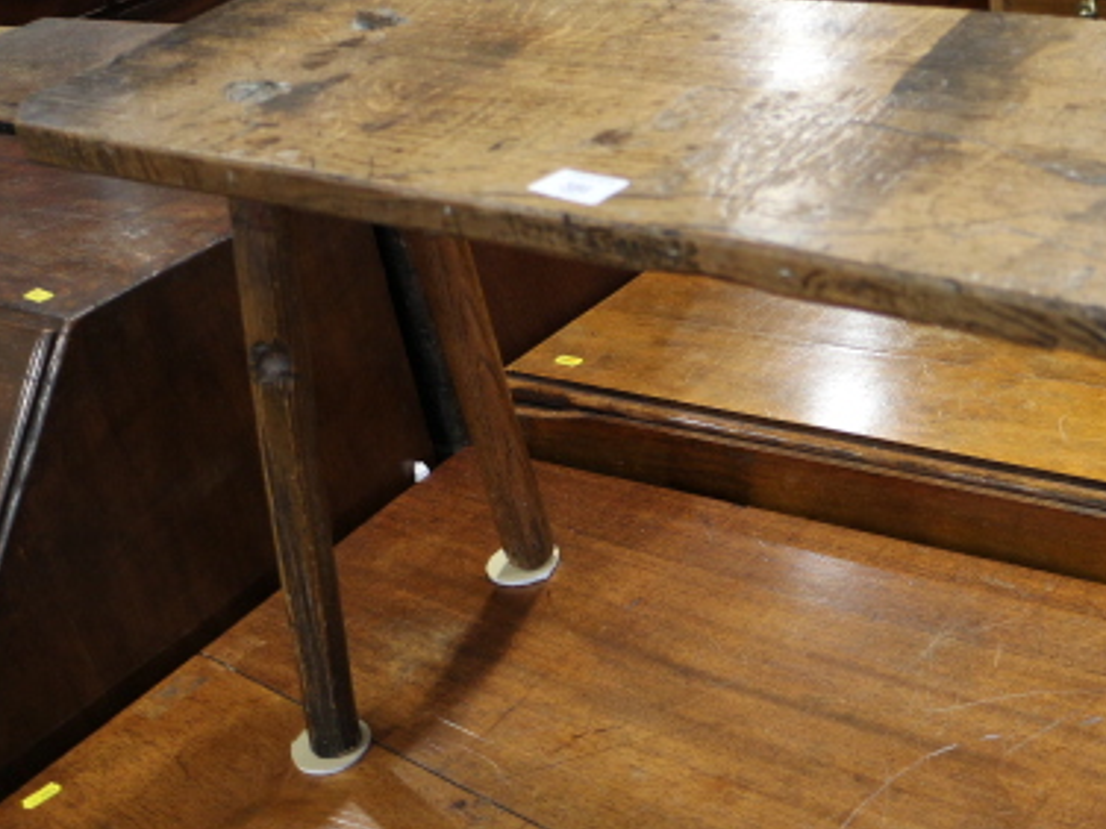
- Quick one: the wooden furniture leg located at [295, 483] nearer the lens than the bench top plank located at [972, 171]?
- no
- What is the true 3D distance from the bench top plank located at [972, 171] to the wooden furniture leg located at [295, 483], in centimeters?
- approximately 57.3 centimeters
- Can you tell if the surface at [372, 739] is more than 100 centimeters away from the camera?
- yes
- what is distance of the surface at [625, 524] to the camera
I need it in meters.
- approximately 1.860 meters
